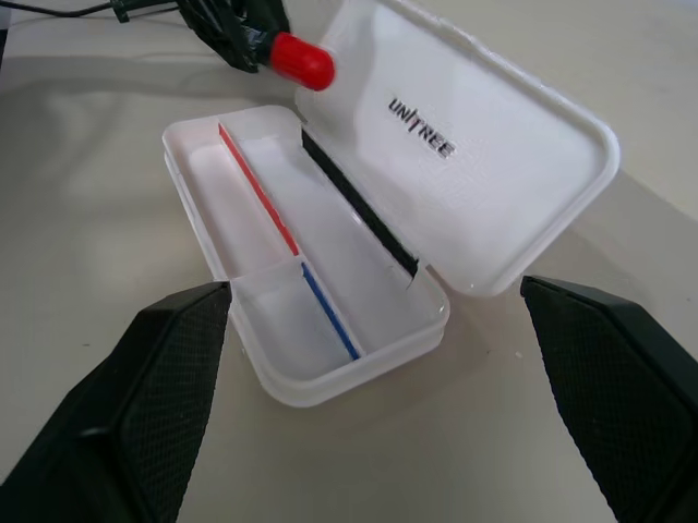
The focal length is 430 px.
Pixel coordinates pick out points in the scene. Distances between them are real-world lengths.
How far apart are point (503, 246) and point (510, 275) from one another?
0.043 ft

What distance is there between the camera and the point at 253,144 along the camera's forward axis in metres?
0.287

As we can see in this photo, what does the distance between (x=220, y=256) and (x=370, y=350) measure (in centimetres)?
9.2

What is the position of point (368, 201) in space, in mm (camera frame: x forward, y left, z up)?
(238, -14, 33)

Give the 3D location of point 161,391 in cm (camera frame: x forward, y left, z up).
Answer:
(6.5, 2.8, -2.0)

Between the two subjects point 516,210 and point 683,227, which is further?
point 683,227

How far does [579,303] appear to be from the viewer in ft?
0.260

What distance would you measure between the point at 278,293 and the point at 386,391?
0.232 feet

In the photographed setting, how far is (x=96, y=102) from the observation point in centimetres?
32.0

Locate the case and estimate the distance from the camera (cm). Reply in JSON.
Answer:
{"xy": [360, 272], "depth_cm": 22.1}

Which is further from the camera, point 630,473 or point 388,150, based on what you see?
point 388,150

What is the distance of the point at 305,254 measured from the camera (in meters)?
0.229

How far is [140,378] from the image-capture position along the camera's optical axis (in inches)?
2.39

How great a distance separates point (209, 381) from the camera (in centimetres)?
8.6

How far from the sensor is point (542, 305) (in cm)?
9.4

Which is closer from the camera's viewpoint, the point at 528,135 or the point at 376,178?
the point at 528,135

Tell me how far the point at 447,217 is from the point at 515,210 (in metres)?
0.033

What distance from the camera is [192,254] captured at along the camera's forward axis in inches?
8.83
